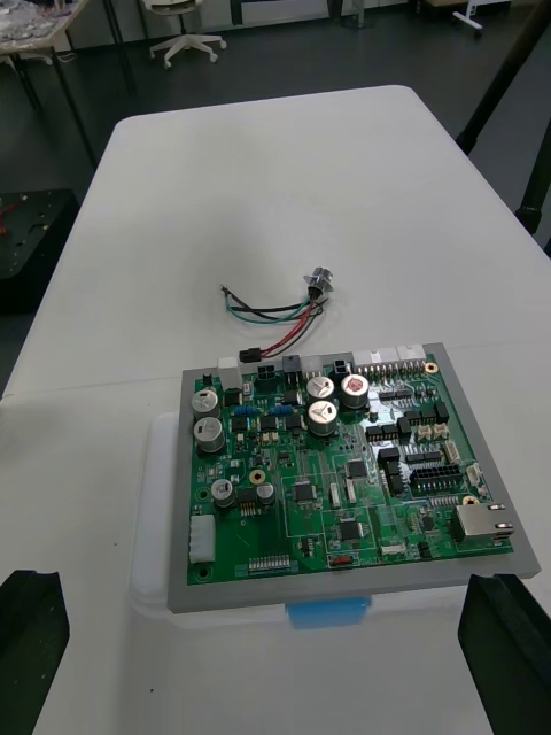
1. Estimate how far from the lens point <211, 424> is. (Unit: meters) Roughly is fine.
0.28 meters
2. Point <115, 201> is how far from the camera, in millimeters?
823 millimeters
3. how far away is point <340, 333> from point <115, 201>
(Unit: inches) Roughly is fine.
21 inches
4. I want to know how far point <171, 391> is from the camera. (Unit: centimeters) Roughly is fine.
50 centimeters
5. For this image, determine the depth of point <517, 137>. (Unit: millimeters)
2596 millimeters
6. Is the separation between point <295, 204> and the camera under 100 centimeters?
yes
